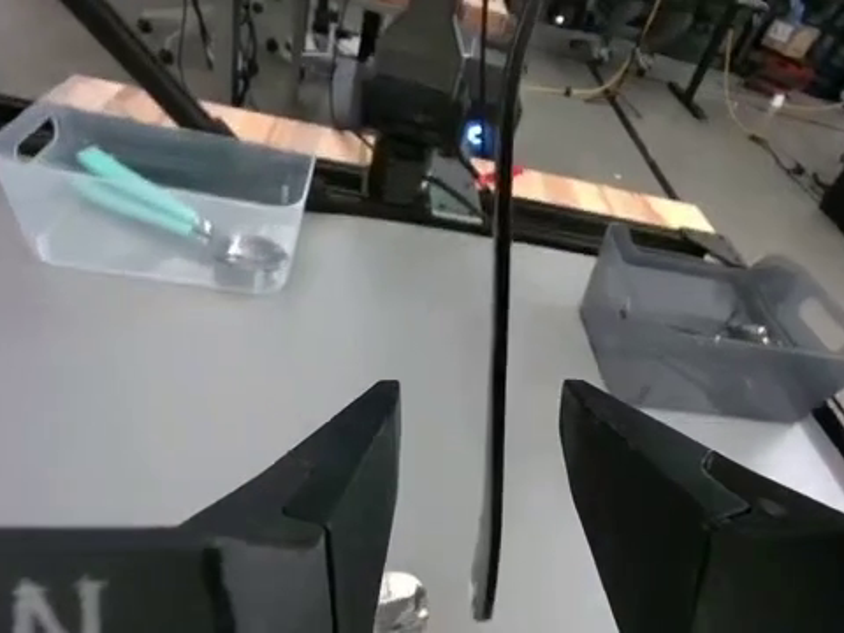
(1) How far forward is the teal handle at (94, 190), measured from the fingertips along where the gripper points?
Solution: 288 mm
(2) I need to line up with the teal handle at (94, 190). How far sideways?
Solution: 243 mm left
